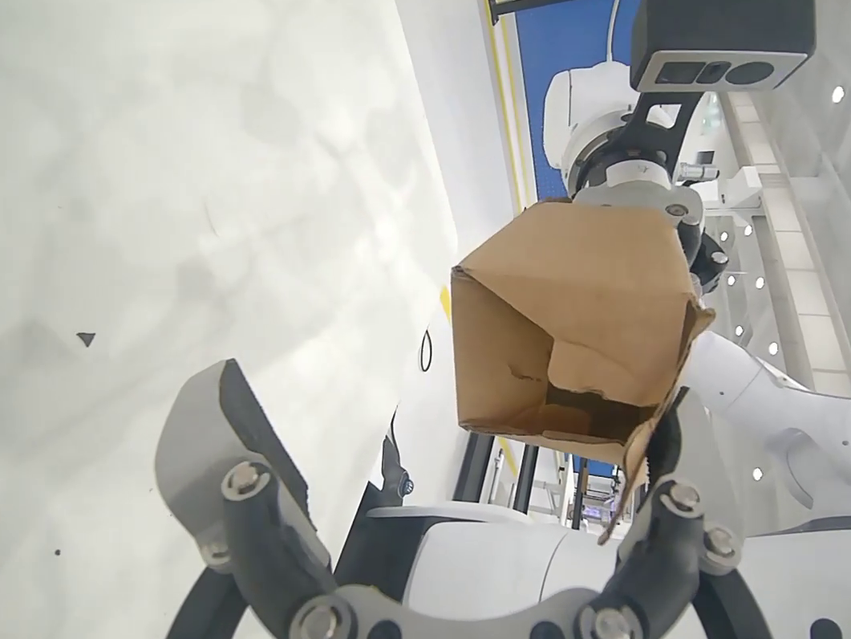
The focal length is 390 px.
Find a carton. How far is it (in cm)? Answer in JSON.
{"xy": [575, 291], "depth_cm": 12.5}
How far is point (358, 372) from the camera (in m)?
0.396
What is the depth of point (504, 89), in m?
2.609
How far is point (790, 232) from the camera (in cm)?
476.4
